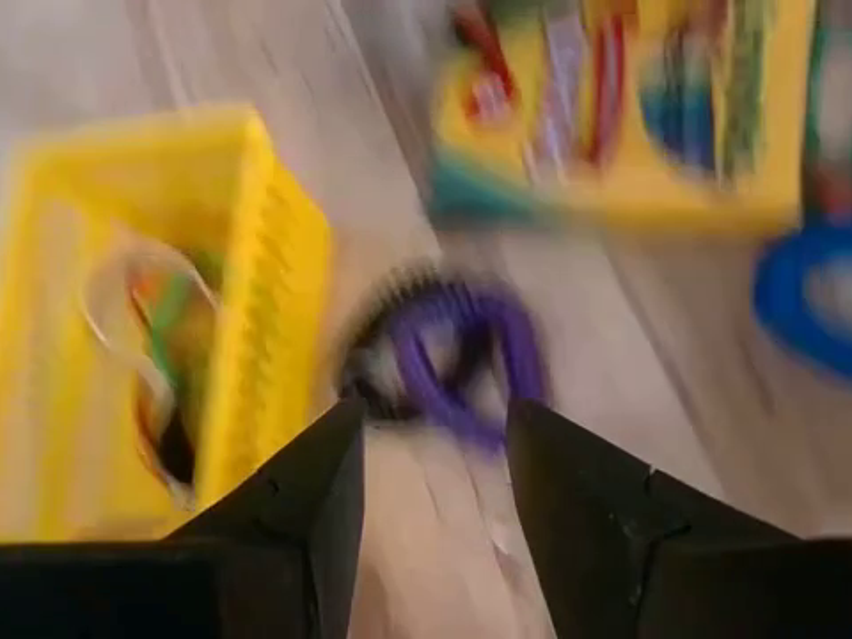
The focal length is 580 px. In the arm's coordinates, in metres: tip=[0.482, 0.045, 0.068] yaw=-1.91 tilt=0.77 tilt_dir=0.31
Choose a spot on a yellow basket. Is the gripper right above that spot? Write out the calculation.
Yellow basket: pixel (116, 355)
Spot straight below the gripper: (547, 432)
Offset right in the image: about -0.162 m
Offset up in the image: about 0.031 m
Image right, in the arm's axes = (cos(yaw), sin(yaw)) = (cos(-1.91), sin(-1.91)) = (-0.333, -0.943)
Image up, in the arm's axes = (-sin(yaw), cos(yaw)) = (0.943, -0.333)
Move = offset right * image right + offset up * image up = -0.162 * (-0.333, -0.943) + 0.031 * (0.943, -0.333) = (0.083, 0.142) m
Goal = tip + move = (0.482, 0.045) + (0.083, 0.142) = (0.565, 0.187) m
Length of the move = sqrt(0.083^2 + 0.142^2) = 0.164 m
Lined up (within 0.02 m)? 0.164 >= 0.02, so no
